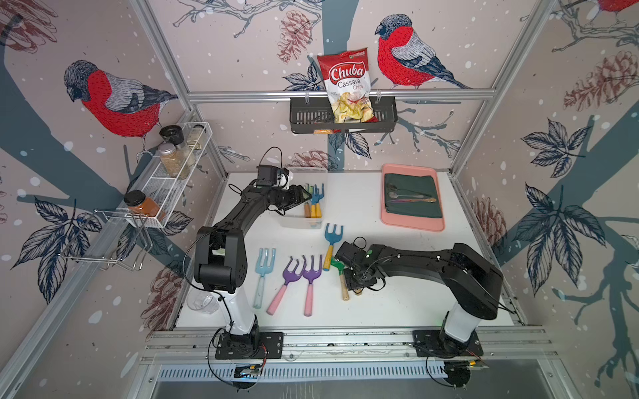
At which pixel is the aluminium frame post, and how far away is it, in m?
(167, 44), 0.815 m
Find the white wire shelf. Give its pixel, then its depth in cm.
(150, 201), 63.7 cm
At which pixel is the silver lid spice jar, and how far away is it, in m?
(177, 166), 0.742 m
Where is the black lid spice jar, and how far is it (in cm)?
(173, 134), 74.0 cm
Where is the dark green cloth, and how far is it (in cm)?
(405, 195), 113.1 cm
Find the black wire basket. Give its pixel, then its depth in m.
(306, 114), 0.962 m
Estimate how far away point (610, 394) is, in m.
0.61
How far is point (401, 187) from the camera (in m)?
1.16
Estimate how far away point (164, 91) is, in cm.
84.6
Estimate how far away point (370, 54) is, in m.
0.87
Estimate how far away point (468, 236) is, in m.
1.00
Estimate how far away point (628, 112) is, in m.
0.55
